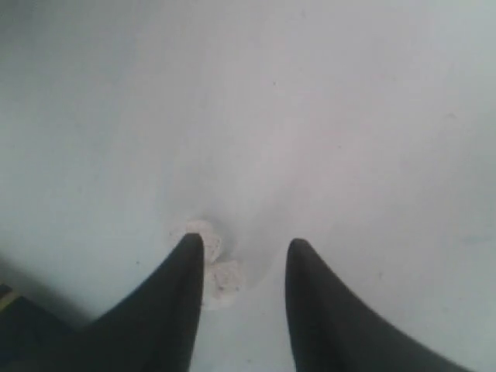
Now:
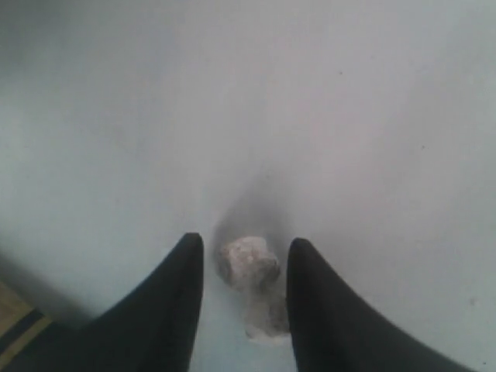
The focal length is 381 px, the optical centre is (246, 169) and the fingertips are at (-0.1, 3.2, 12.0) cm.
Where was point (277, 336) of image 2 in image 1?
[223, 298]
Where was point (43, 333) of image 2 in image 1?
[12, 304]
